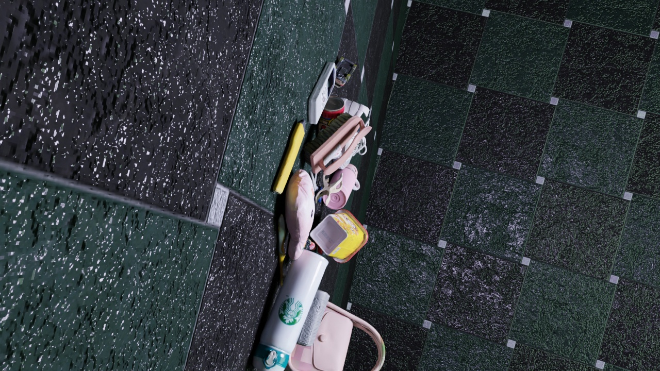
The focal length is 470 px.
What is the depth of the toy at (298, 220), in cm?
85.3
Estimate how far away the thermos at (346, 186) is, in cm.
131.9
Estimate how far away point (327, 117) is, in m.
0.98
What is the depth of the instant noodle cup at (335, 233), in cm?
119.5
